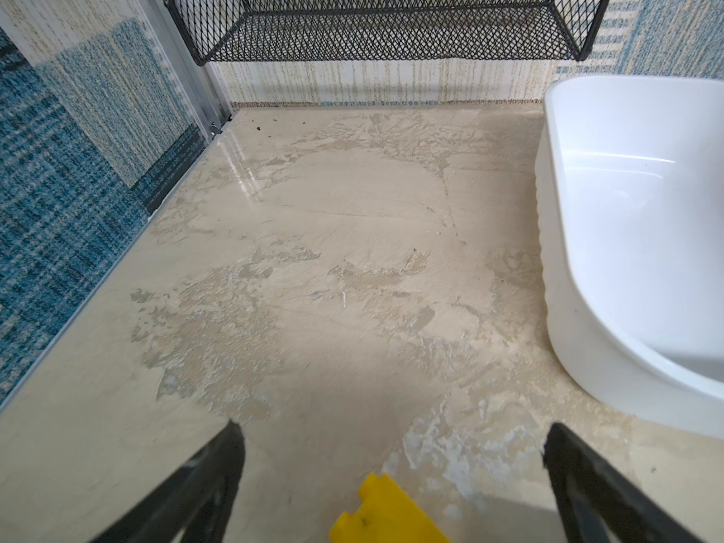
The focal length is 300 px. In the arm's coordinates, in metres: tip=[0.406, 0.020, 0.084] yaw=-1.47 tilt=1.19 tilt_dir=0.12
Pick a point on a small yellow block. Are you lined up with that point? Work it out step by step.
Small yellow block: at (388, 517)
Going straight down, the gripper lands at: (398, 476)
Error right in the image ≈ -0.003 m
Error up in the image ≈ -0.017 m
Image right, in the arm's axes = (cos(yaw), sin(yaw)) = (cos(-1.47), sin(-1.47)) = (0.101, -0.995)
Image up, in the arm's axes = (-sin(yaw), cos(yaw)) = (0.995, 0.101)
Move = error right × image right + error up × image up = -0.003 × (0.101, -0.995) + (-0.017) × (0.995, 0.101) = (-0.017, 0.001) m
Goal = tip + move = (0.406, 0.020) + (-0.017, 0.001) = (0.389, 0.021) m
Distance to move = √((-0.017)² + 0.001²) = 0.017 m
Lined up (within 0.02 m)? 0.017 < 0.02, so yes
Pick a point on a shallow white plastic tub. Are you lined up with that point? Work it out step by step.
Shallow white plastic tub: at (693, 176)
Going straight down, the gripper lands at: (398, 476)
Error right in the image ≈ 0.250 m
Error up in the image ≈ 0.191 m
Image right, in the arm's axes = (cos(yaw), sin(yaw)) = (cos(-1.47), sin(-1.47)) = (0.101, -0.995)
Image up, in the arm's axes = (-sin(yaw), cos(yaw)) = (0.995, 0.101)
Move = error right × image right + error up × image up = 0.250 × (0.101, -0.995) + 0.191 × (0.995, 0.101) = (0.215, -0.229) m
Goal = tip + move = (0.406, 0.020) + (0.215, -0.229) = (0.621, -0.209) m
Distance to move = √(0.215² + (-0.229)²) = 0.314 m
Lined up (within 0.02 m)? 0.314 ≥ 0.02, so no
